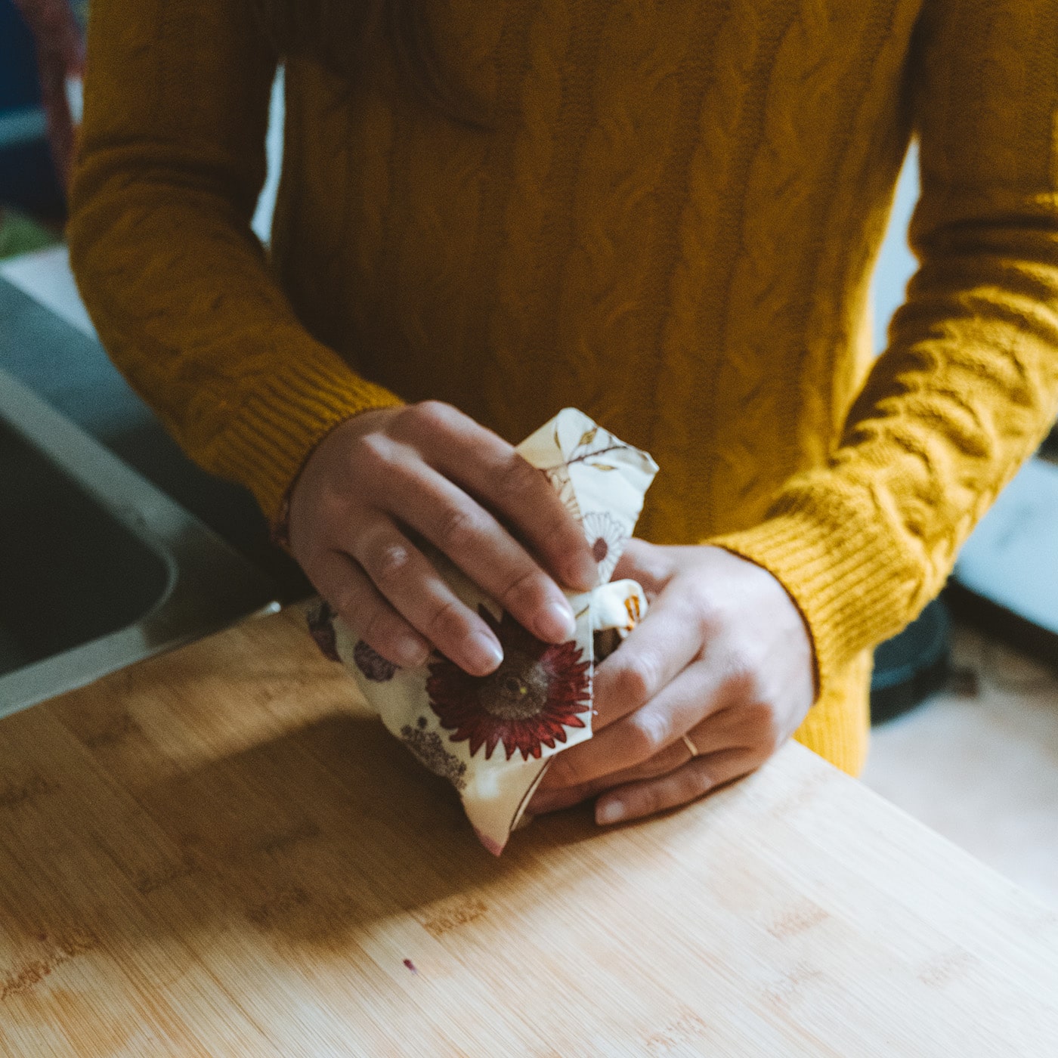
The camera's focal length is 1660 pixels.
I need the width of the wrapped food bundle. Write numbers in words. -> Twelve centimetres.
